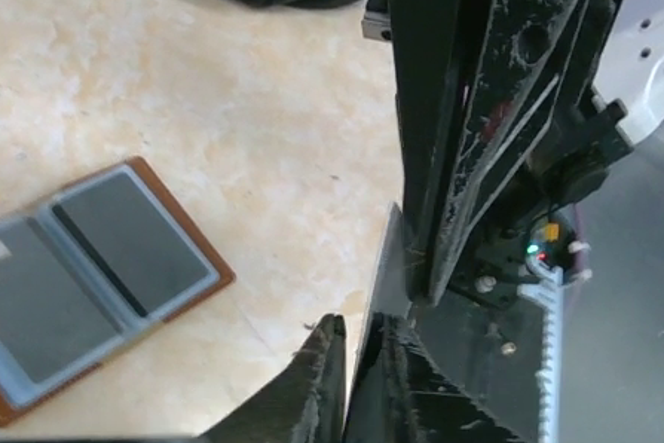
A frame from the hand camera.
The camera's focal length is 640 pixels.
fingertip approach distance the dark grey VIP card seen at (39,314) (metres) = 0.11
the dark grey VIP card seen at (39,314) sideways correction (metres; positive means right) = -0.17
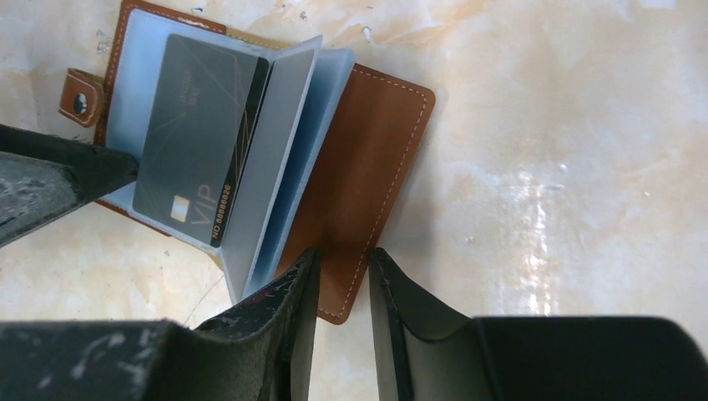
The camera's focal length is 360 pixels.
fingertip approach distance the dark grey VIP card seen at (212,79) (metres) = 0.06
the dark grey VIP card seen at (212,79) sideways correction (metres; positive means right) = -0.06
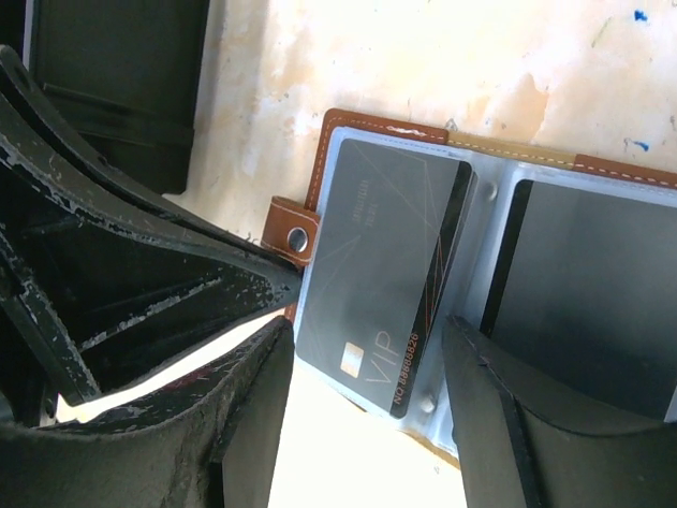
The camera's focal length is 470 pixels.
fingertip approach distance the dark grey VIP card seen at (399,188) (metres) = 0.04
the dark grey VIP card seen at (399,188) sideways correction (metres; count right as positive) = +0.01
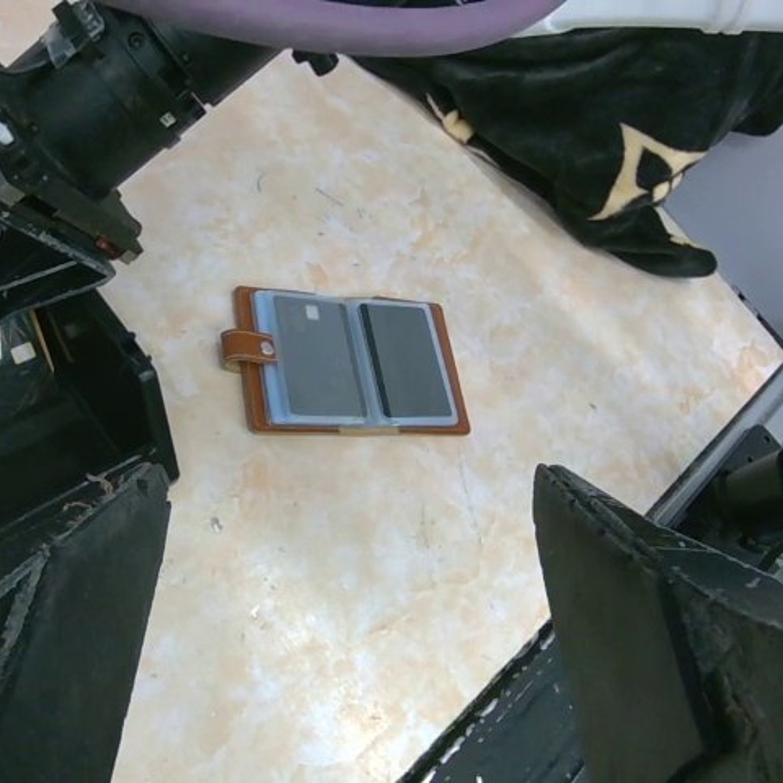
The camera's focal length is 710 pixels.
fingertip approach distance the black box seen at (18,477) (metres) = 0.11
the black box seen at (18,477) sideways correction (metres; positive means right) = -0.17
